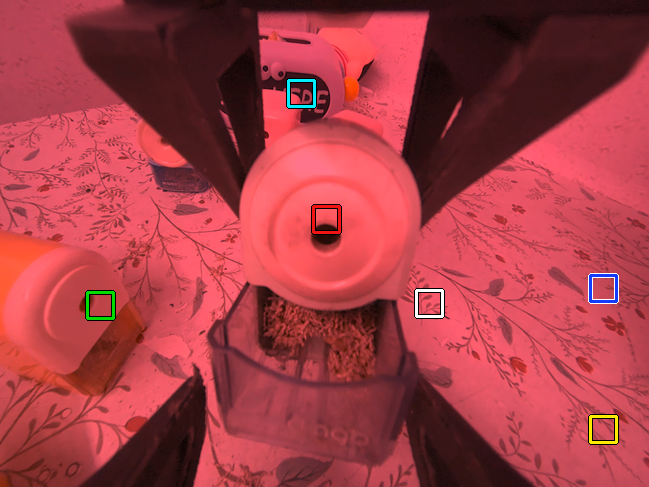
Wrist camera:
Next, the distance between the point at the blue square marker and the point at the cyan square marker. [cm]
38.1 cm
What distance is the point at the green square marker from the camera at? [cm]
13.6 cm
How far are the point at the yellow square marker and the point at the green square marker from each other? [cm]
31.5 cm
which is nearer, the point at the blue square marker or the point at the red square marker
the point at the red square marker
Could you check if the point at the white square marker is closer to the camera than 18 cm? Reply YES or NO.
NO
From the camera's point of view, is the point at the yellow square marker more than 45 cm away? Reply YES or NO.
NO
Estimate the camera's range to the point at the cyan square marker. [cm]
35.9 cm
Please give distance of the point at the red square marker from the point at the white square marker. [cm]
19.2 cm
